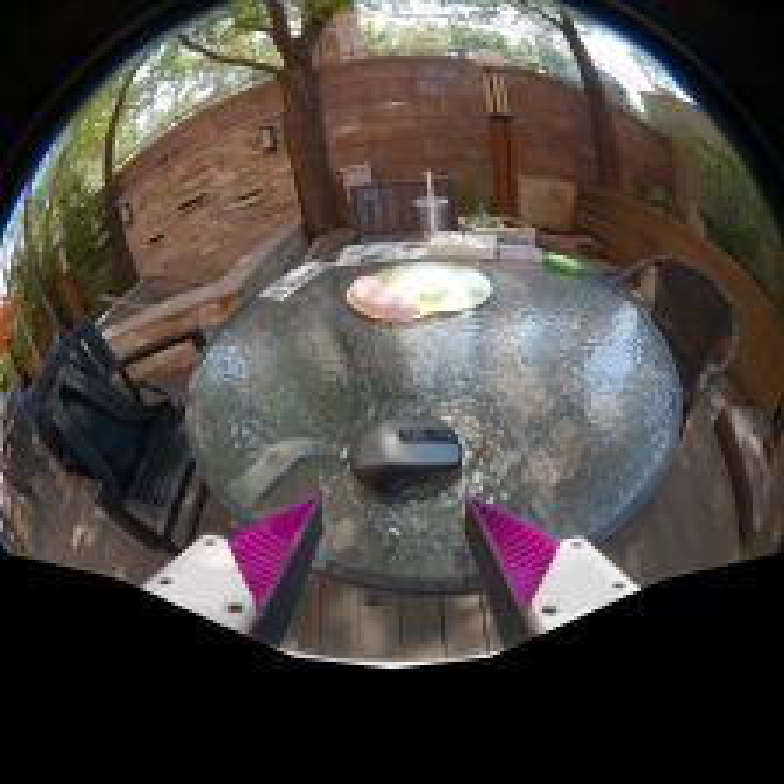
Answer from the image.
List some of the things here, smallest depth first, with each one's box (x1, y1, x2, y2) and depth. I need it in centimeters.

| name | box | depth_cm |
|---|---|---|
| black computer mouse | [350, 416, 462, 497] | 23.6 |
| pink and green mouse pad | [346, 262, 494, 322] | 48.5 |
| green marker | [542, 252, 584, 276] | 54.4 |
| white paper sheet | [259, 262, 332, 301] | 63.9 |
| clear plastic cup | [413, 196, 448, 242] | 64.9 |
| white paper sheet | [336, 242, 427, 266] | 67.9 |

